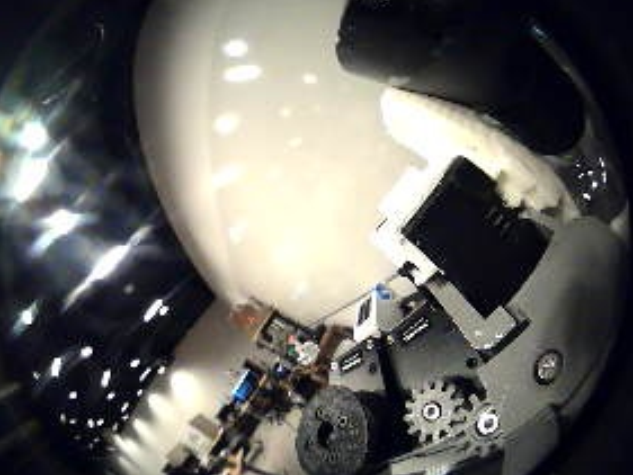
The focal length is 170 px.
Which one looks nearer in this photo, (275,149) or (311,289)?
(275,149)

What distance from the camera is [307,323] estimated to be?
200.5 cm

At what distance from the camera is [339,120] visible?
525mm

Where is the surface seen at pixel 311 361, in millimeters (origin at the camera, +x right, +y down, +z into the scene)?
(-42, 1080, 1270)

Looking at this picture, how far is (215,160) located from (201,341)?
5937 millimetres

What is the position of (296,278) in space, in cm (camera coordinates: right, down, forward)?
(-16.8, 33.4, 137.3)

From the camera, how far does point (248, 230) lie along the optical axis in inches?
50.99

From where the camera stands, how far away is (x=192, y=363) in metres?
3.648

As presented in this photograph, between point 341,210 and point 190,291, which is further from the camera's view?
point 190,291

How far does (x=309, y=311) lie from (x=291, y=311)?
0.409 m

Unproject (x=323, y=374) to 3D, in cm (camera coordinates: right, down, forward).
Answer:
(5.6, 121.1, 123.1)

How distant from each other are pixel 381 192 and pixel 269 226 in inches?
30.15

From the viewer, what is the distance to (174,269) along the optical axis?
3.384 meters

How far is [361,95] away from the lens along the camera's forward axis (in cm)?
43.7

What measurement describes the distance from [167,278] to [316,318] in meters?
3.879

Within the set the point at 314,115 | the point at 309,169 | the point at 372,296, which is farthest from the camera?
the point at 372,296

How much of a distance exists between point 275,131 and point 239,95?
11.02 inches

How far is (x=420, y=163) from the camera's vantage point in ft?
1.580

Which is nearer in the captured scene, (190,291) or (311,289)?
(311,289)

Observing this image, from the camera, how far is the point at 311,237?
3.200 feet

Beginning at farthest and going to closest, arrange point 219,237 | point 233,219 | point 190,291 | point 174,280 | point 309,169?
point 190,291
point 174,280
point 219,237
point 233,219
point 309,169

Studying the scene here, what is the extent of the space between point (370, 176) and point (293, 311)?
1837 mm

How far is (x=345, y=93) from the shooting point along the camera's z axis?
0.453m
